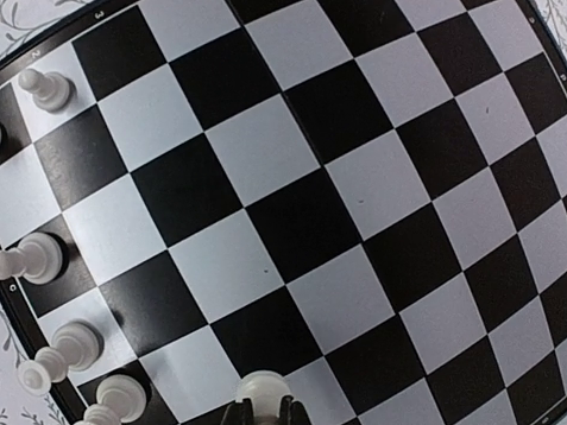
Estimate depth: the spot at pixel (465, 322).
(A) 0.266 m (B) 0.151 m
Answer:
B
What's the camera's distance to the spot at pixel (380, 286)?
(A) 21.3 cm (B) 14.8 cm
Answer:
B
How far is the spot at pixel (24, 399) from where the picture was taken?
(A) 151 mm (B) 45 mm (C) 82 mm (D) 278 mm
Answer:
A
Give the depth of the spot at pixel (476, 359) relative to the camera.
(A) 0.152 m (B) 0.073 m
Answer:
A
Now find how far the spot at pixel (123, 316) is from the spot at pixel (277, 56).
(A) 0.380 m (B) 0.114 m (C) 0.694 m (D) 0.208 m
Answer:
B
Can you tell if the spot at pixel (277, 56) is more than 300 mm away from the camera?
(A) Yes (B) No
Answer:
B
